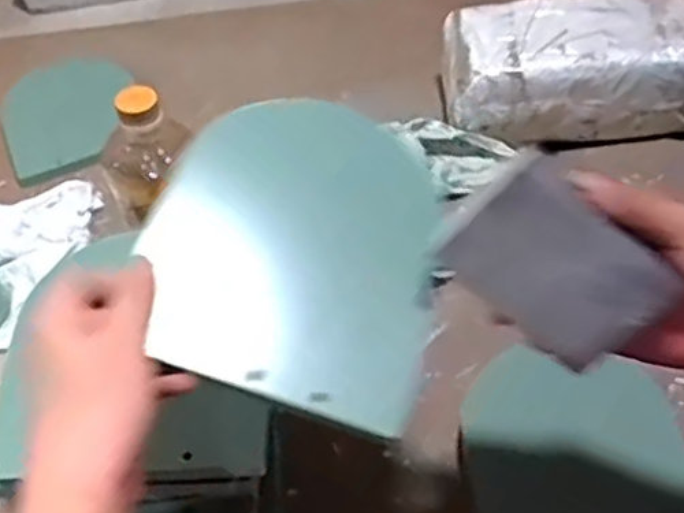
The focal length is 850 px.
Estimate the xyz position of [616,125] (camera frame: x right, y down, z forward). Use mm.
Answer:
(256, -122, 788)

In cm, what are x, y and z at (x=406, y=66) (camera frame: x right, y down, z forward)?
(8.2, -23.9, 106.8)

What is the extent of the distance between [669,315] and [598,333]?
34mm

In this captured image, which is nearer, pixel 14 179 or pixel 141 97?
pixel 141 97

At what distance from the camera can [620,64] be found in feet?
2.40

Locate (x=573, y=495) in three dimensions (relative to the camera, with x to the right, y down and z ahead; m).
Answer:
(0.157, 0.162, 0.570)

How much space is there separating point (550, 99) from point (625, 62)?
0.07 metres

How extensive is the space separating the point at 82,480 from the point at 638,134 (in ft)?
2.09

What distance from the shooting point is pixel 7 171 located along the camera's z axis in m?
0.90

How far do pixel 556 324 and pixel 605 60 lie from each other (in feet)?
1.31

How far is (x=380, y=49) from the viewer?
41.06 inches

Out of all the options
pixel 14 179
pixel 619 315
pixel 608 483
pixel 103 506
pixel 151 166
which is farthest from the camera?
pixel 14 179

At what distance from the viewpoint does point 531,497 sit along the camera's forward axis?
0.58 metres

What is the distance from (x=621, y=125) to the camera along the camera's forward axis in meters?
0.79

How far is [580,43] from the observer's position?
2.421 feet

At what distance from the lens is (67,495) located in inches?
12.78

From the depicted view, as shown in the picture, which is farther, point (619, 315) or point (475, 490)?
point (475, 490)

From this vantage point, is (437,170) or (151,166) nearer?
(151,166)

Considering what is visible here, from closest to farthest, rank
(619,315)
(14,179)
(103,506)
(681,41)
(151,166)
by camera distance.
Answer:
(103,506), (619,315), (151,166), (681,41), (14,179)

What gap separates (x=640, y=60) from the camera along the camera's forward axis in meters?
0.73

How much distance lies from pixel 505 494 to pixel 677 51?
41.3 centimetres

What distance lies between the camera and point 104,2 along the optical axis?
3.620 ft

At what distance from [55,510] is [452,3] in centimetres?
81.7
